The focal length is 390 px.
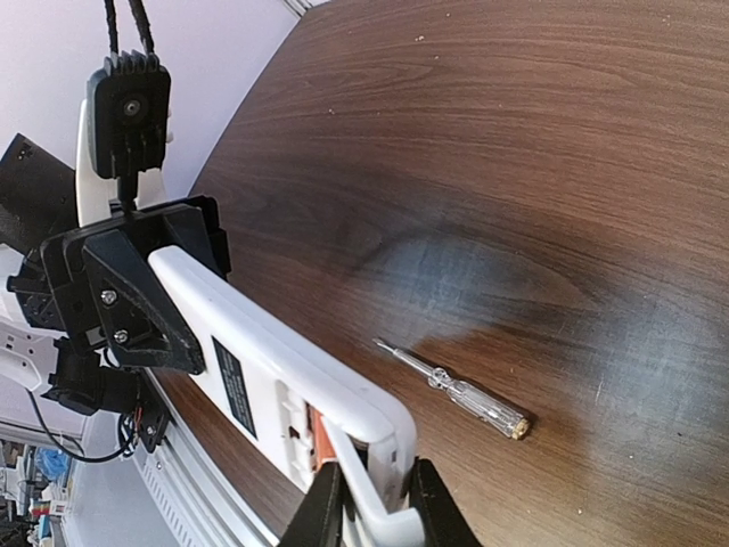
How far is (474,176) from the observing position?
292 mm

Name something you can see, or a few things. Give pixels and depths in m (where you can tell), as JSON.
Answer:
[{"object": "screwdriver", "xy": [461, 393], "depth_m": 0.229}, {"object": "orange-red battery", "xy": [324, 441]}]

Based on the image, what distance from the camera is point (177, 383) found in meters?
0.43

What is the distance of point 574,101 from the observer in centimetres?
26.0

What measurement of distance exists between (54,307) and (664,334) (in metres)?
0.40

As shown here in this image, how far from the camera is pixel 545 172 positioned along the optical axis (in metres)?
0.26

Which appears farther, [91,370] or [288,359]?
[91,370]

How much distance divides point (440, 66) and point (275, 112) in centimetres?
27.0

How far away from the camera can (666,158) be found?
204 mm

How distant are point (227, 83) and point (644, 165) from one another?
2.270ft

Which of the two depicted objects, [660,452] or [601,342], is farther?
[601,342]

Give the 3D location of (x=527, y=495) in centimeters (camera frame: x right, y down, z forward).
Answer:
(9.3, 13.2, 18.9)

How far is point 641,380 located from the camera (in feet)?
0.58

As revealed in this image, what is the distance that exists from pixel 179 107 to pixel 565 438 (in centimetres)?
72.1

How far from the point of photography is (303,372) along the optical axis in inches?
3.44

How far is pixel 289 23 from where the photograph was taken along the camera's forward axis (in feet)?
2.28

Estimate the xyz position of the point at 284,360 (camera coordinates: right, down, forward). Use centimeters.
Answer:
(-2.1, 2.2, 9.0)

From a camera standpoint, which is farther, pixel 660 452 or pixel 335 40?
pixel 335 40
